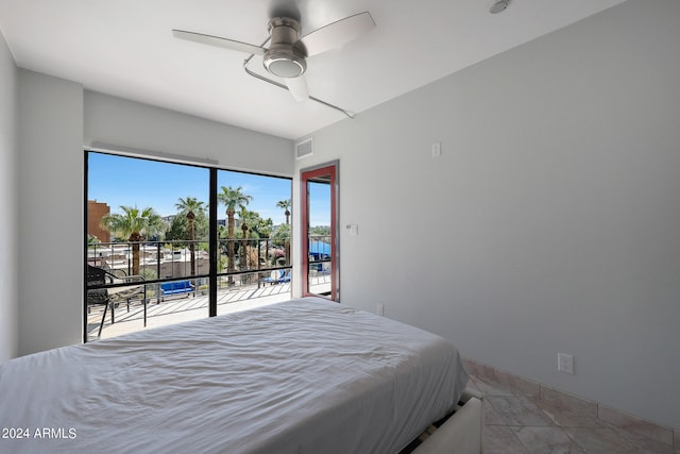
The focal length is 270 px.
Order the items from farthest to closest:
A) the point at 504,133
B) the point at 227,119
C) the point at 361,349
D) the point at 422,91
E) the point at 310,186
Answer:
the point at 310,186, the point at 227,119, the point at 422,91, the point at 504,133, the point at 361,349

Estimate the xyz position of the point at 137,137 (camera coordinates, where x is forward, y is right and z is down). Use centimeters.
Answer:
(296, -219, -96)

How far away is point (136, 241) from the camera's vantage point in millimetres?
3311

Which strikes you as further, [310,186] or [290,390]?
[310,186]

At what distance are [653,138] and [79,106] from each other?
14.5 ft

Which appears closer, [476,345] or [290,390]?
[290,390]

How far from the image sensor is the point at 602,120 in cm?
174

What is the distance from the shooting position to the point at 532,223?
201 cm

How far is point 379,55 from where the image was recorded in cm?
220

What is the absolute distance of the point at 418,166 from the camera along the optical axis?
8.93 feet

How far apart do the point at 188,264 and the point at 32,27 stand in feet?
8.34

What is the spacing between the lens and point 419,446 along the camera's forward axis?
109 cm

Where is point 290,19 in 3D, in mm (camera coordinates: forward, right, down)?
(1767, -319, -1338)

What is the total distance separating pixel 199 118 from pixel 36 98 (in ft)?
4.46

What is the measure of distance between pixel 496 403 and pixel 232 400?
1.87m

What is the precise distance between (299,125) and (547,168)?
2.86 metres

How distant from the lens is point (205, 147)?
3.41m

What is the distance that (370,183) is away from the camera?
3195 millimetres

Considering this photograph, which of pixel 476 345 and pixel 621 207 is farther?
pixel 476 345

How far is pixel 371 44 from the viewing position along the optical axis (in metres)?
2.06

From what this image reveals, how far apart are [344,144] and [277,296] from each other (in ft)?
9.27

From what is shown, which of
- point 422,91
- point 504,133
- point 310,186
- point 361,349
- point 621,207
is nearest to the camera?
point 361,349

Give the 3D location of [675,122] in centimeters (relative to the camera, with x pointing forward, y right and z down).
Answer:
(152, 187, -58)
